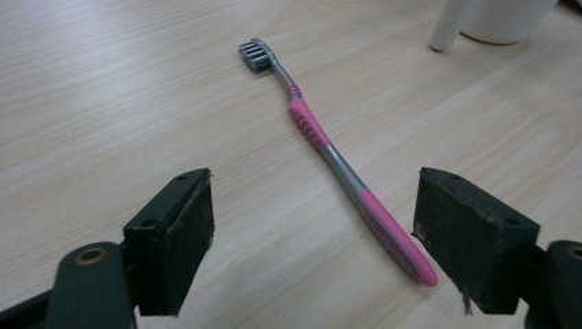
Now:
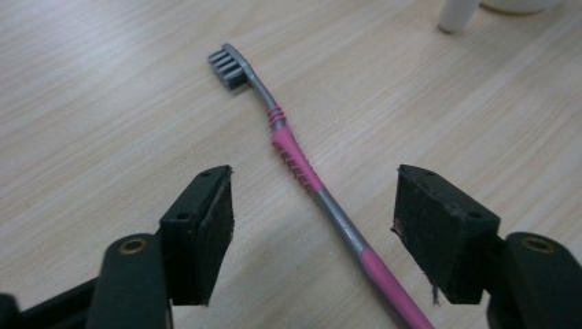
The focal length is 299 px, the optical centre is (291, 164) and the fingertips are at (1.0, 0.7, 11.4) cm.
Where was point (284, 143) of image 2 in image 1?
[299, 108]
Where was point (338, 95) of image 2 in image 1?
[345, 85]
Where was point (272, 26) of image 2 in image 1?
[293, 33]
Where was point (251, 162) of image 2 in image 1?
[269, 126]
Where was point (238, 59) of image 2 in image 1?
[265, 49]
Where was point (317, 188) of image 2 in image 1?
[326, 142]
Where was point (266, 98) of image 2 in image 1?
[286, 78]
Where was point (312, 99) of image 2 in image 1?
[323, 85]
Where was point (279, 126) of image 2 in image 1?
[295, 98]
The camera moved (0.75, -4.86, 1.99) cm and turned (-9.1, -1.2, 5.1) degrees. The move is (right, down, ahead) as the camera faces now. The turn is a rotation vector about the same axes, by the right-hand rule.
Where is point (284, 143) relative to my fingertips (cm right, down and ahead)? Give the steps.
Match in image 1: (299, 108)
Lens distortion: small
Corrected for the turn = (299, 108) rotated by (9.1, 1.2, -5.1) degrees = (298, 56)
Parallax in y = 56 - 143 = -87 px
Pixels from centre = 56 - 164 = -108 px
Depth = (focal length * move down - pixels from centre * move ahead) / parallax = (299 * (-4.86) - (-108) * 1.99) / (-87) = (-1453.14 - (-214.92)) / (-87) = -1238.22 / (-87) = 14.2 cm
Right of the camera = (x - centre x) * depth / focal length = (284 - 291) * 14.2 / 299 = -0.3 cm
Down from the camera = (y - centre y) * depth / focal length = (143 - 164) * 14.2 / 299 = -1.0 cm
From the fingertips = (right, down, depth) - fingertips = (-0.3, -1.0, 14.2) - (1.0, 0.7, 11.4) = (-1.3, -1.7, 2.8) cm
Between the fingers? no
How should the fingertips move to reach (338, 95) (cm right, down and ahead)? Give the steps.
Match in image 1: (345, 85)
Lens distortion: small
Corrected for the turn = (345, 85) rotated by (9.1, 1.2, -5.1) degrees = (345, 26)
Parallax in y = 26 - 95 = -69 px
Pixels from centre = 26 - 164 = -138 px
Depth = (focal length * move down - pixels from centre * move ahead) / parallax = (299 * (-4.86) - (-138) * 1.99) / (-69) = (-1453.14 - (-274.62)) / (-69) = -1178.52 / (-69) = 17.1 cm
Right of the camera = (x - centre x) * depth / focal length = (338 - 291) * 17.1 / 299 = 2.7 cm
Down from the camera = (y - centre y) * depth / focal length = (95 - 164) * 17.1 / 299 = -3.9 cm
From the fingertips = (right, down, depth) - fingertips = (2.7, -3.9, 17.1) - (1.0, 0.7, 11.4) = (1.7, -4.6, 5.7) cm
Between the fingers? no
